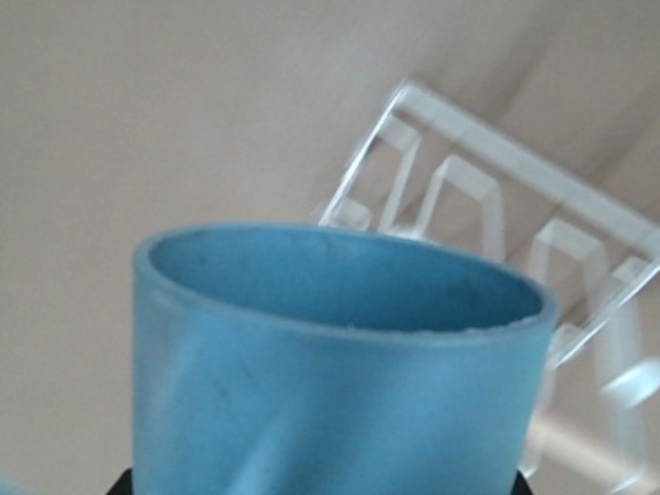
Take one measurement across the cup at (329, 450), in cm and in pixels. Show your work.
Physical size ≈ 6.6 cm
Edges: (133, 450), (520, 450)
Size in the image = 520 - 133 = 387 px
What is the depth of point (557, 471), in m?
0.647
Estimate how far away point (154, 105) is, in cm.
51.8
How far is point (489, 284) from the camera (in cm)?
14.4
